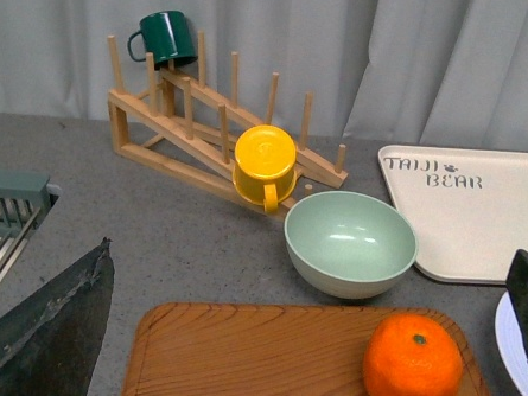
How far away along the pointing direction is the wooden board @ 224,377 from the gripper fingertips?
7 inches.
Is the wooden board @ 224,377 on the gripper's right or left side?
Left.
